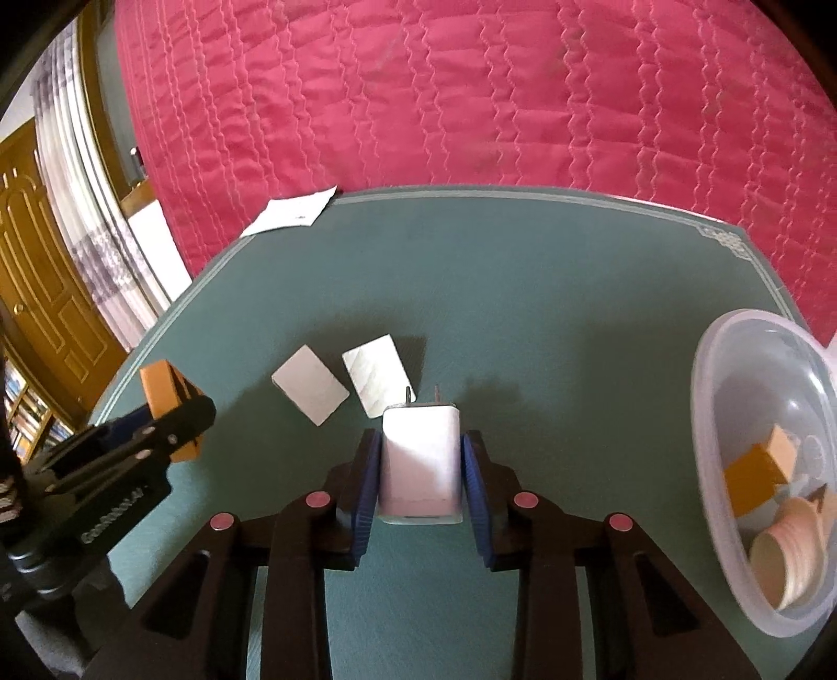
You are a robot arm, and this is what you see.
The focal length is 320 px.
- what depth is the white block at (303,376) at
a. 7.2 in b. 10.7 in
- a
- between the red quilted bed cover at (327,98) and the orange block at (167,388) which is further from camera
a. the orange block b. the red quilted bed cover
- b
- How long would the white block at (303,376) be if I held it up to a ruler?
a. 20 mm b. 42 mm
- b
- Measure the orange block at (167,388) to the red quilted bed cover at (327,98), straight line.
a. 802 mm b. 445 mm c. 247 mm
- b
